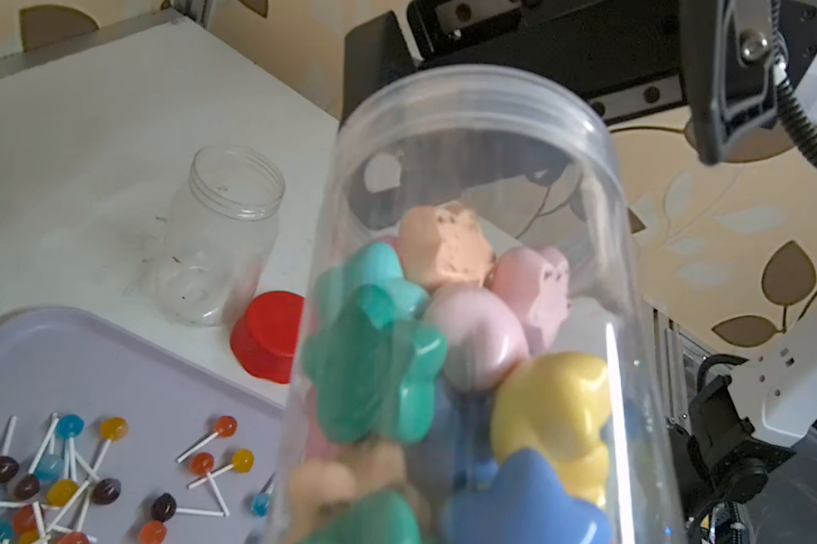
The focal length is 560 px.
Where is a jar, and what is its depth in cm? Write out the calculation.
Position in the image: (219, 237)
Endpoints: (188, 323), (247, 148)
Size in the image = sqrt((247 - 188)**2 + (323 - 148)**2) = 185 px
True size ~ 13.8 cm
Distance = focal length * true size / size in the image = 560 * 13.8 / 185 = 41.8 cm
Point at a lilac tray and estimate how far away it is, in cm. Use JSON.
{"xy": [58, 362], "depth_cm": 37.4}
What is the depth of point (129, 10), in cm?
67.0
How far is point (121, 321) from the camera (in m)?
0.42
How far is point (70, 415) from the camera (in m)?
0.35
